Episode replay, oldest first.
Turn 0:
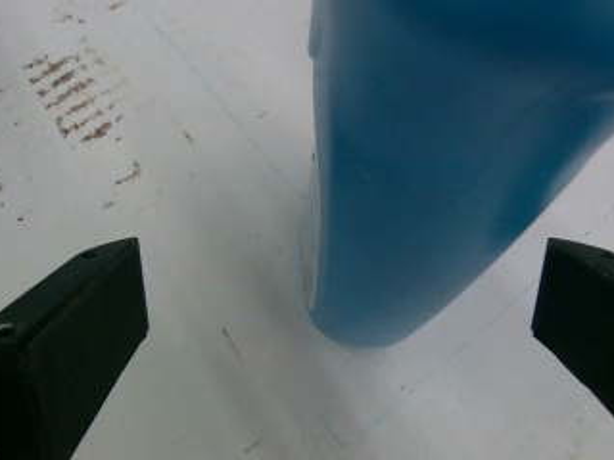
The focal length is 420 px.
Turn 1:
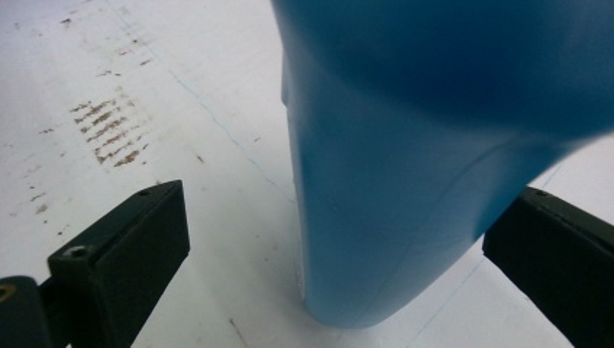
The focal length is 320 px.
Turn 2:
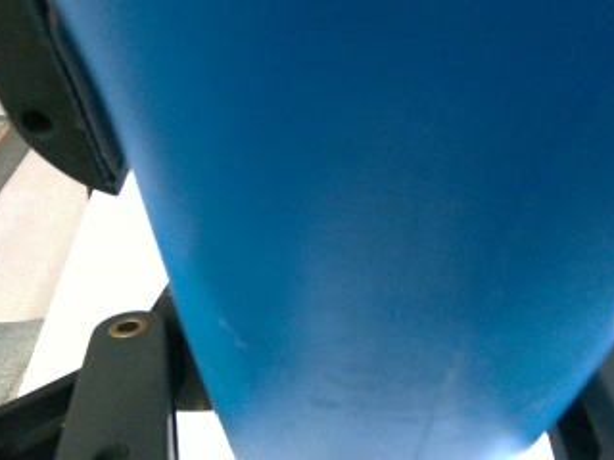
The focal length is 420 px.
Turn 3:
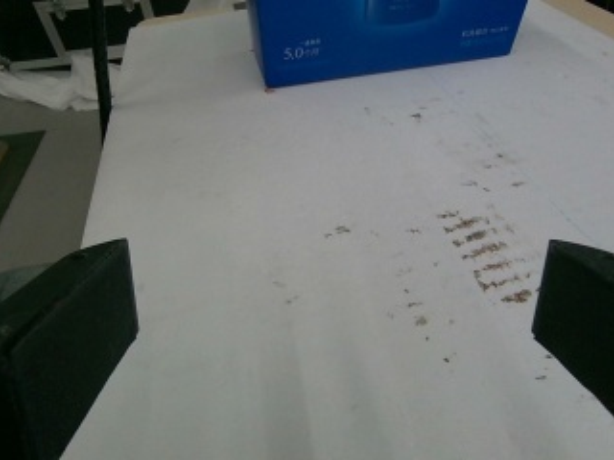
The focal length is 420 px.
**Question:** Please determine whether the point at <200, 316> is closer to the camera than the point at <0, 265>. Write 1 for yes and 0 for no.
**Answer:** 1

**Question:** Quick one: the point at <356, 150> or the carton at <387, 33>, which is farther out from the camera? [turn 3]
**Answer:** The carton at <387, 33>

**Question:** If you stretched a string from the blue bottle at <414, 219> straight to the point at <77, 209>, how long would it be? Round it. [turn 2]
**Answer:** 131 cm

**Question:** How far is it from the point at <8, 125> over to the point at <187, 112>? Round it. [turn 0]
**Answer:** 9 cm

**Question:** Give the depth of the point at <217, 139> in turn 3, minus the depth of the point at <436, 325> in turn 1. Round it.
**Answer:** 18 cm

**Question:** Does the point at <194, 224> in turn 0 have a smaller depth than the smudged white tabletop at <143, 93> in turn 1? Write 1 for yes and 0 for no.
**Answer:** 1

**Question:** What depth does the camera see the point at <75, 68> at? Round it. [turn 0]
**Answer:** 23 cm

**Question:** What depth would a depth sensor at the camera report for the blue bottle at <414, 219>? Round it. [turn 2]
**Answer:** 4 cm

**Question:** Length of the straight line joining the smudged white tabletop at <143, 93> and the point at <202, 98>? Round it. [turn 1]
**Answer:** 4 cm

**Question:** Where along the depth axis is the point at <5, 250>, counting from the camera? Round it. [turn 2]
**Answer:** 106 cm

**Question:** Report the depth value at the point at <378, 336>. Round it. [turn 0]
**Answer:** 14 cm

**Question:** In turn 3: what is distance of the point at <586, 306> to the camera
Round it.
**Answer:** 8 cm

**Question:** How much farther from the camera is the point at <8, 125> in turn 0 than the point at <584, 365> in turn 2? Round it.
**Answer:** 15 cm

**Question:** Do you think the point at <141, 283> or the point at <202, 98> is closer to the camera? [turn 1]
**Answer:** The point at <141, 283>

